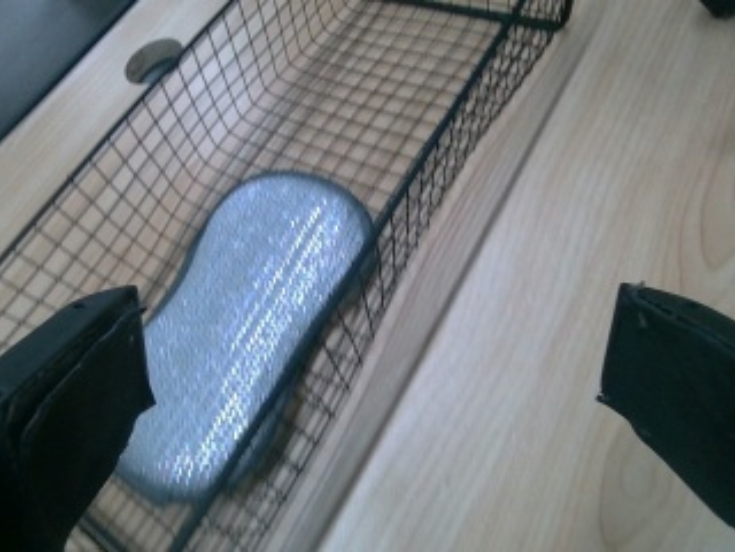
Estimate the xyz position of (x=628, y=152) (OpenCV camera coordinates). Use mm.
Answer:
(130, -62, 264)

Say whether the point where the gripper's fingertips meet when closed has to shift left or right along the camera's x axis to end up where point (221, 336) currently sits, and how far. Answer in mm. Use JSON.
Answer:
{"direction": "left", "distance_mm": 68}

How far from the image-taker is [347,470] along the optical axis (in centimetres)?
21.7

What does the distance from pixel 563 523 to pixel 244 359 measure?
145mm

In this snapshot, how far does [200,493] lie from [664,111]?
0.954 ft

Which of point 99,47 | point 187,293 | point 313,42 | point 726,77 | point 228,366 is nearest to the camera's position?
point 228,366

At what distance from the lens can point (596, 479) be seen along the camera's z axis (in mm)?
202

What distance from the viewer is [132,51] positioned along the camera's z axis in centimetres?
38.0

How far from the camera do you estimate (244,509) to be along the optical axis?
215mm

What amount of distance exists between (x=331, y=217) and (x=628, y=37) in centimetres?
20.2

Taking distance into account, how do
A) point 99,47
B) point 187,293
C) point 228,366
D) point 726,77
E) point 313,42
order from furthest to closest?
point 99,47 → point 313,42 → point 726,77 → point 187,293 → point 228,366

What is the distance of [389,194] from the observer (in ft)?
0.91

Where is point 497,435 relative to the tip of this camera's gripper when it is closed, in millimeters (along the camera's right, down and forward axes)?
(55, 59, 100)

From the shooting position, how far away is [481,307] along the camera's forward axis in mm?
240

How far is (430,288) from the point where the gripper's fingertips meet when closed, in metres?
0.14

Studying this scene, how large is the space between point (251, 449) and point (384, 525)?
64 mm

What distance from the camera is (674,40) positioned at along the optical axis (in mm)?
291

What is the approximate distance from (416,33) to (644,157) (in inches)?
6.32

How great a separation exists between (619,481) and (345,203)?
16.7 cm

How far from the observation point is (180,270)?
25.5 centimetres

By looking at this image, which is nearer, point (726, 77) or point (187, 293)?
point (187, 293)

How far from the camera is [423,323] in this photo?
0.24 m

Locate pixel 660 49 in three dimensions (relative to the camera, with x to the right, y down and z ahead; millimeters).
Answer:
(160, -125, 289)

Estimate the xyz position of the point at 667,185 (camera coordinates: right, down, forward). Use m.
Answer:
(0.143, -0.044, 0.252)

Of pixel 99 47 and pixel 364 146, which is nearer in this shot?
pixel 364 146

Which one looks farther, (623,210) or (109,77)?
(109,77)

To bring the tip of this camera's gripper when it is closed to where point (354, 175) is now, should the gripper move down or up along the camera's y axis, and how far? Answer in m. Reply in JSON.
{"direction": "up", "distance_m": 0.065}
